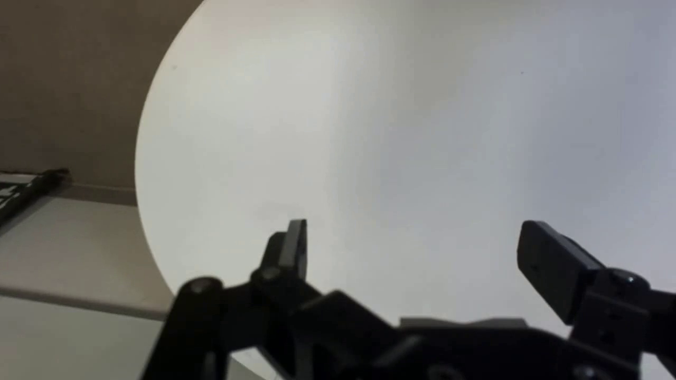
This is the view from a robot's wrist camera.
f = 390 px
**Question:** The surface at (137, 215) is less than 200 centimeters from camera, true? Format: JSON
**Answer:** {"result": true}

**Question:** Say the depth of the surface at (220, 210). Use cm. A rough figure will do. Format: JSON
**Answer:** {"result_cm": 59}

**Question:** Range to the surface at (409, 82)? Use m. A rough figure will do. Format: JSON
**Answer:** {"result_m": 0.44}

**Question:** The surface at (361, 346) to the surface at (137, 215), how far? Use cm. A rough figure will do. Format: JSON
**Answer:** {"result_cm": 156}

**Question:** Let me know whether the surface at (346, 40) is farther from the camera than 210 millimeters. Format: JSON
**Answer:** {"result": true}

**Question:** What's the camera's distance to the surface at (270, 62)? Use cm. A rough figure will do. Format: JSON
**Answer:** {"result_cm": 46}

